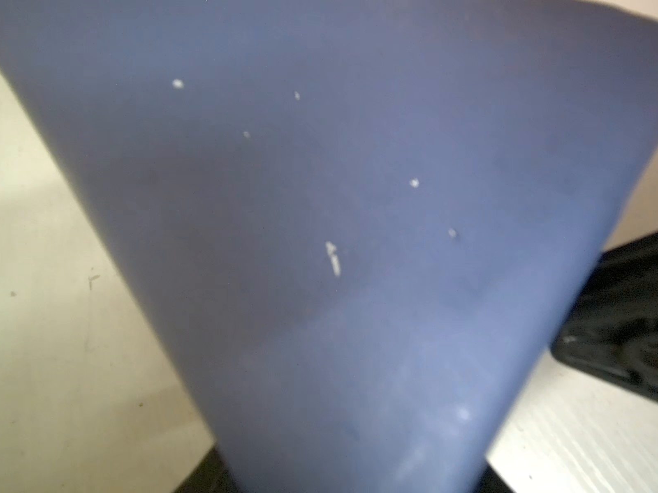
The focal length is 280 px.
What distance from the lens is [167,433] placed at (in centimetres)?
10.1

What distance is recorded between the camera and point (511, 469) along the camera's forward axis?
0.097 metres

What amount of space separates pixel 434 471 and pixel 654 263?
0.071 meters

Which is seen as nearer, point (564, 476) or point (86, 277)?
point (564, 476)

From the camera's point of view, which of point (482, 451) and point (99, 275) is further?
point (99, 275)

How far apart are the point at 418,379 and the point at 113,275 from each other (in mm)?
128

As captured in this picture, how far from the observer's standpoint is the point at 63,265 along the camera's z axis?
12.5cm

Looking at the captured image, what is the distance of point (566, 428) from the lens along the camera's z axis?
0.101m

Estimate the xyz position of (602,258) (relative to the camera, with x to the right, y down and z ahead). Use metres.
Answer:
(0.068, 0.003, 0.063)

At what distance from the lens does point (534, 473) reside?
3.78 inches

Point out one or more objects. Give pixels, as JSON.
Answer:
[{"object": "paper", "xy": [337, 214]}]

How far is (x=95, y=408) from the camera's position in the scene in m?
0.104

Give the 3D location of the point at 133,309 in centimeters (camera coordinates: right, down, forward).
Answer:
(-7.9, 2.4, 11.8)

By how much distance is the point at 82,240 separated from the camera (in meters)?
0.130

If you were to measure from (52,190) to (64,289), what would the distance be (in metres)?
0.051

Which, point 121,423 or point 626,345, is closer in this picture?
point 626,345

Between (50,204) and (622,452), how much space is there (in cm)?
26.2

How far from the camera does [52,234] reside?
131 mm
